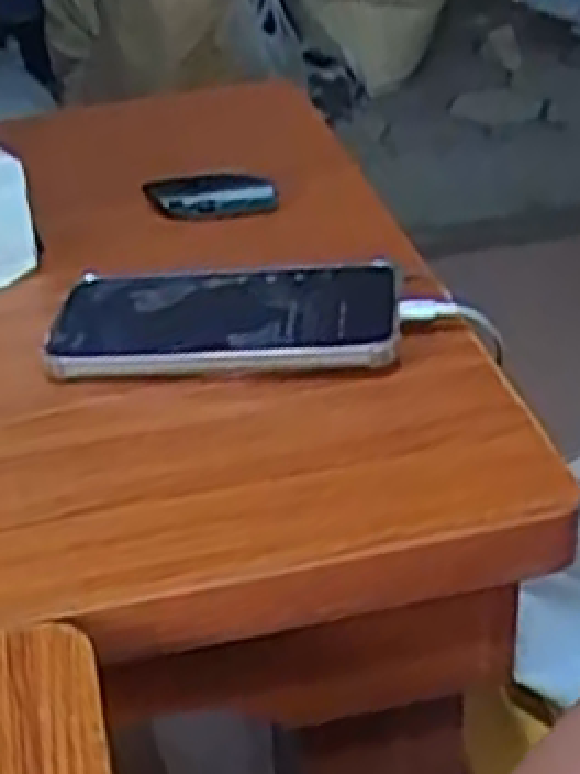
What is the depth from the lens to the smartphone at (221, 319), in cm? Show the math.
Opposite edges: (47, 333), (399, 313)
True span parallel to the image plane ≈ 17.2 cm
Span in pixels = √((399 - 47)² + (333 - 313)²) = 353 px
Focal length ≈ 1260 px
Depth = focal length · true span / span in pixels = 1260 · 17.2 / 353 = 61.4 cm
